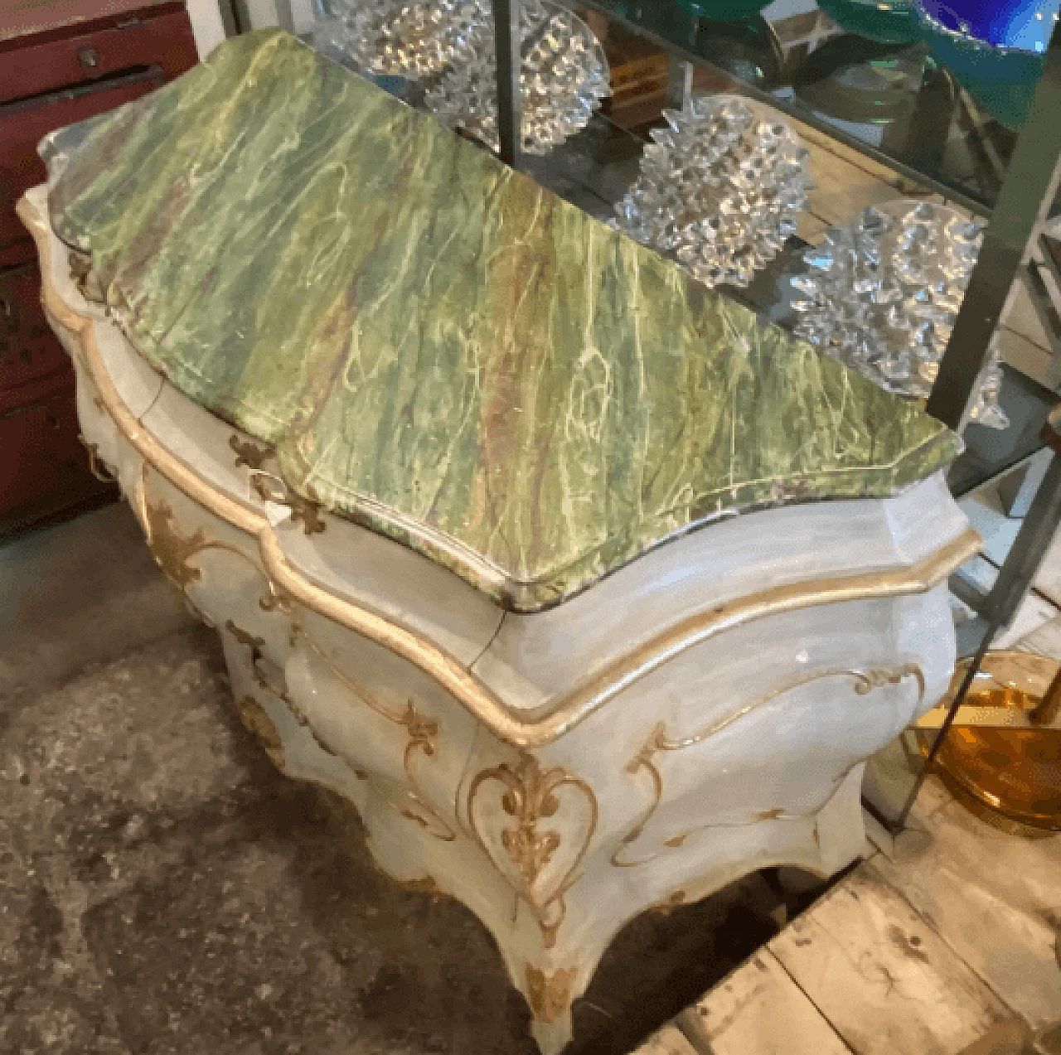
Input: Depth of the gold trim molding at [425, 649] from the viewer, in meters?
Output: 1.670
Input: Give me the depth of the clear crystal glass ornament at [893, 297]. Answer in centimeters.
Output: 199.8
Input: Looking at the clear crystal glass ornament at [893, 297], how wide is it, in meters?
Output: 0.311
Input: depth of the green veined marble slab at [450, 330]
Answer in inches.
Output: 71.5
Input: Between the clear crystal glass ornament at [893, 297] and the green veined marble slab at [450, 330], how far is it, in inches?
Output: 22.7
